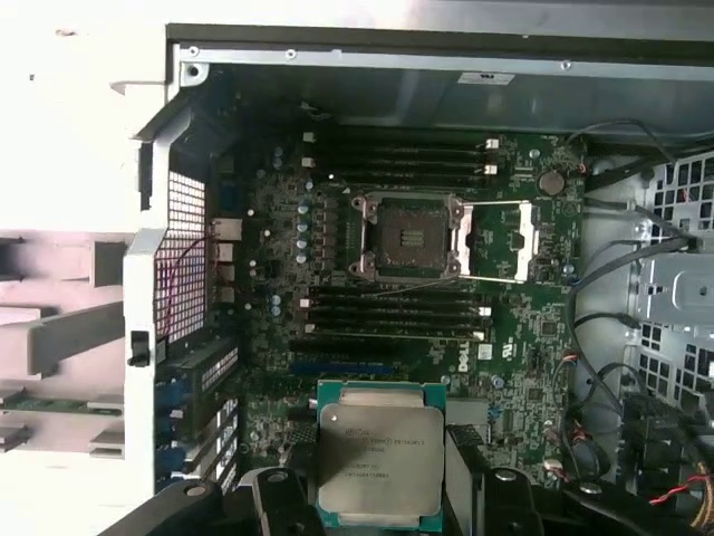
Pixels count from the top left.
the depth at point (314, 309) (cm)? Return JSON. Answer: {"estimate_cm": 37.4}
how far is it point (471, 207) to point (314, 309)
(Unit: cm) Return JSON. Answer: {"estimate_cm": 15.5}
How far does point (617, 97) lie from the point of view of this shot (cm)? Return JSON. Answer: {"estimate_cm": 27.8}
